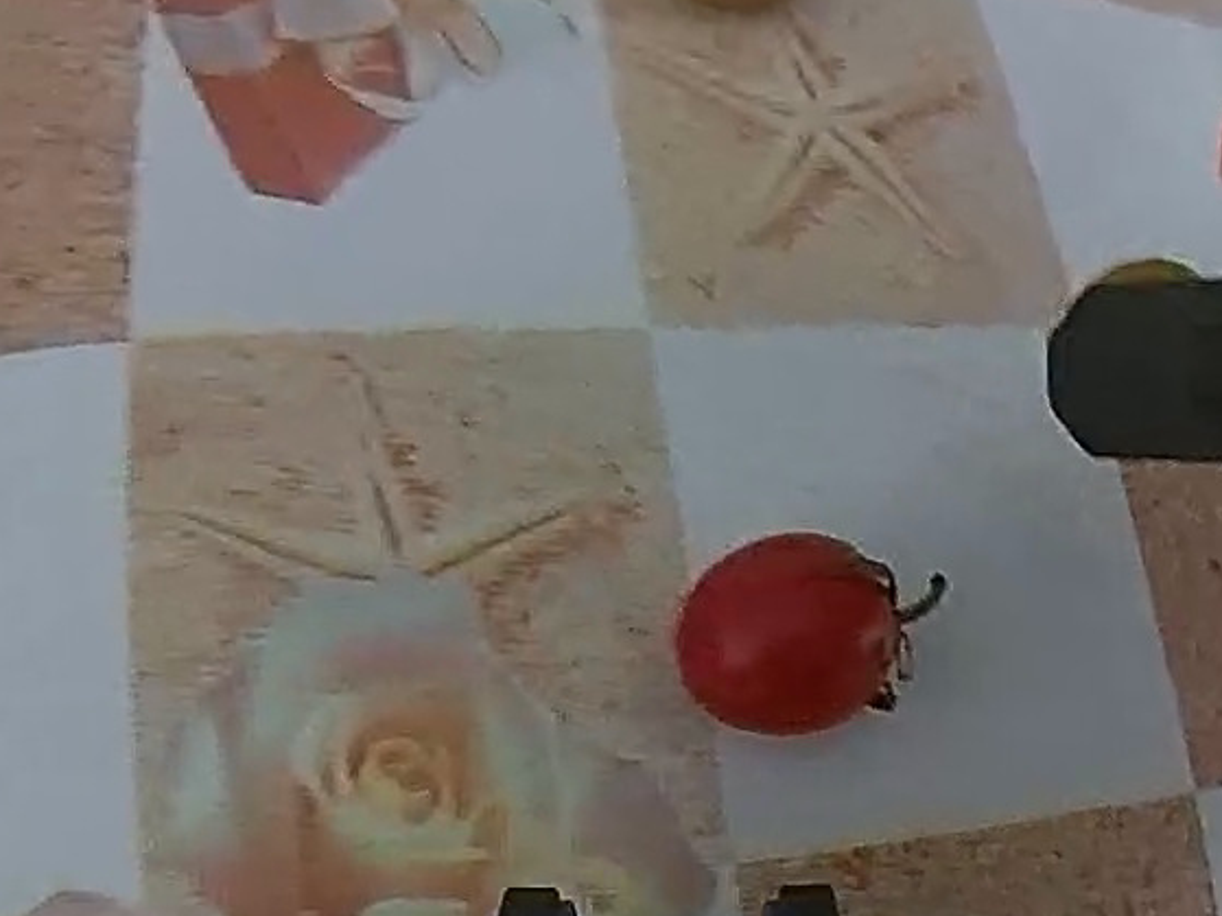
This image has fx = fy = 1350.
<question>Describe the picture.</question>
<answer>A small red tomato with a dark stem lies on a white and tan checkered surface printed with starfish and a rose.</answer>
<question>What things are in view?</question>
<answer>red tomato, patterned checkered surface, black gripper parts</answer>
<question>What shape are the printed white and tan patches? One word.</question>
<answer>Square</answer>
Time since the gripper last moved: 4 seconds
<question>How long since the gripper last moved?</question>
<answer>The gripper last moved 4 seconds ago.</answer>
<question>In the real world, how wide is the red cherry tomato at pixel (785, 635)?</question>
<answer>~2.6 cm</answer>
